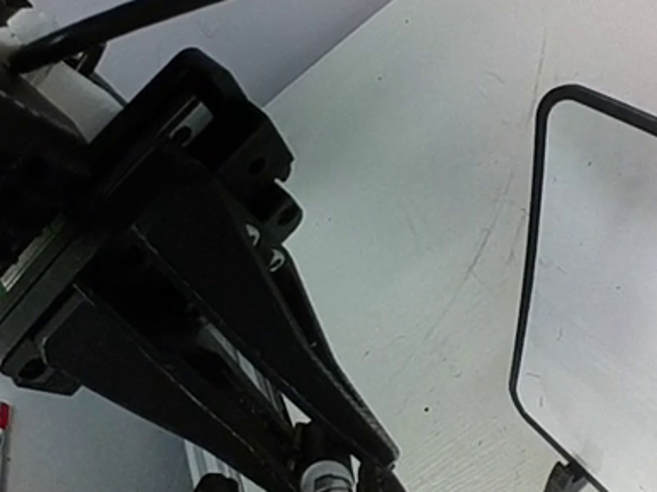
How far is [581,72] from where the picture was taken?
1.497 feet

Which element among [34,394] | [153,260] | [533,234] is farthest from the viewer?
[34,394]

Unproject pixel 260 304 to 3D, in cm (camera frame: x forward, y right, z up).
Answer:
(12.4, -1.4, -1.3)

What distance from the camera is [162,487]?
492 millimetres

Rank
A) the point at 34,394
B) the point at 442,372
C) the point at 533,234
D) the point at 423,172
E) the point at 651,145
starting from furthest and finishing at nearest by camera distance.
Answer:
the point at 34,394
the point at 423,172
the point at 442,372
the point at 533,234
the point at 651,145

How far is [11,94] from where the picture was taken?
3.10 inches

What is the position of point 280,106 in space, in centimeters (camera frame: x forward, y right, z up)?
(69.4, -5.7, 17.0)

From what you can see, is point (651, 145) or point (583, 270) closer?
point (651, 145)

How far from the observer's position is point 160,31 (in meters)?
0.621

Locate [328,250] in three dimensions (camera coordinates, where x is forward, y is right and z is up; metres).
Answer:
(0.529, 0.000, -0.004)

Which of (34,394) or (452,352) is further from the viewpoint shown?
(34,394)

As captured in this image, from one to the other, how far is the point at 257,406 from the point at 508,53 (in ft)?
1.591

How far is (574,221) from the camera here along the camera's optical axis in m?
0.232

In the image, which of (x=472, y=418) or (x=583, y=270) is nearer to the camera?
(x=583, y=270)

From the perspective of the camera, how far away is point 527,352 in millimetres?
306

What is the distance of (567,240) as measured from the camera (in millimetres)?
241

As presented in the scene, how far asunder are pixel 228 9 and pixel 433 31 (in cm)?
23.9

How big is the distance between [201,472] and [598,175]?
401 millimetres

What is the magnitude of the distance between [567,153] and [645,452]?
5.88 inches

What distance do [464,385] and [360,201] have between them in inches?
8.28

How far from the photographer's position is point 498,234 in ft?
1.428

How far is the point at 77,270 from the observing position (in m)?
0.122

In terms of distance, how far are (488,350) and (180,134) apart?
0.312 metres
